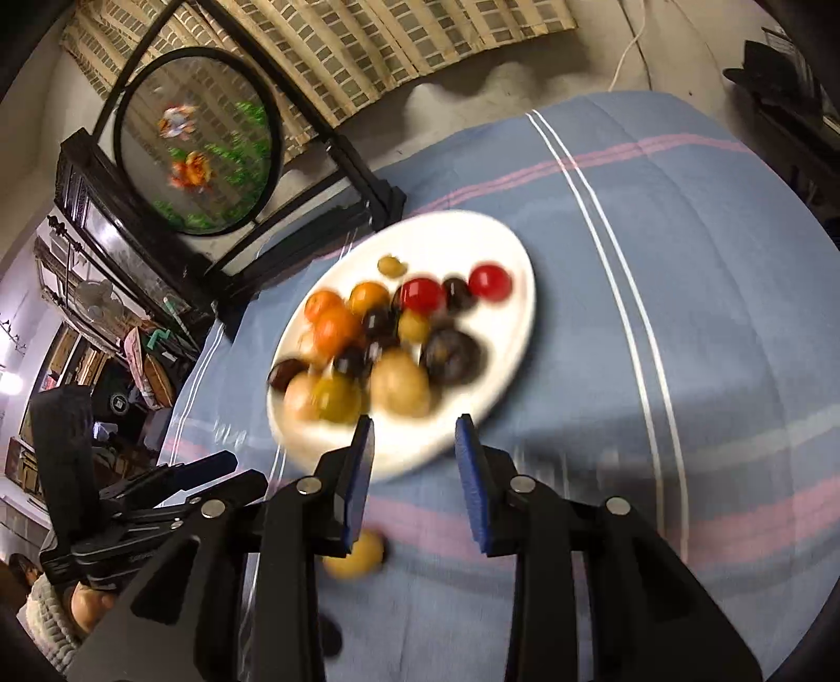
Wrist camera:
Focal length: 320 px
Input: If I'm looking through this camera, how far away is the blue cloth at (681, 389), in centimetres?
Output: The blue cloth at (681, 389) sits about 12.9 cm away.
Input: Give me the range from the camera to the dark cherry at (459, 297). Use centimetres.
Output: It's about 23.5 cm away.
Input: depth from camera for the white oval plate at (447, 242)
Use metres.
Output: 0.289 m.
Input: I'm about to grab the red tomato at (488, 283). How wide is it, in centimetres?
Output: About 3.1 cm across.
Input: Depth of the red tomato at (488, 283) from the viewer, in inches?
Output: Its depth is about 8.6 in.
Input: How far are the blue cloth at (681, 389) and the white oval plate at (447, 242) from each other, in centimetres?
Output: About 22.9 cm apart.
